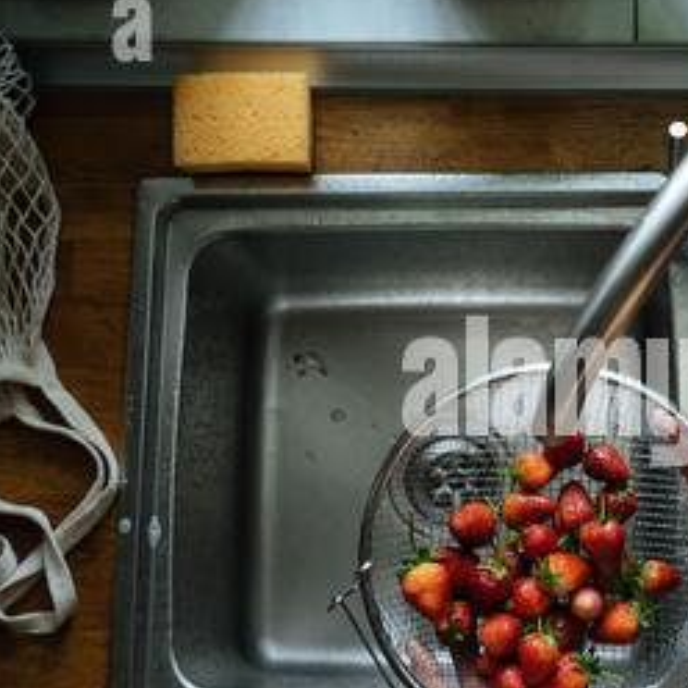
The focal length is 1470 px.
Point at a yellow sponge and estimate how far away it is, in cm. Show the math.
Pixel: (242, 123)
Endpoints: (176, 120), (312, 123)
Size in the image = √((312 - 176)² + (123 - 120)²) = 136 px
Physical size ≈ 9.3 cm
Distance from the camera = focal length × physical size / size in the image = 1470 × 9.3 / 136 = 100.5 cm
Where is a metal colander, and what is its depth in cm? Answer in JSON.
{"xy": [653, 531], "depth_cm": 97.5}
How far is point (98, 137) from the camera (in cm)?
103.3
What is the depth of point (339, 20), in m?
1.020
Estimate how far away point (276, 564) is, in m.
1.099
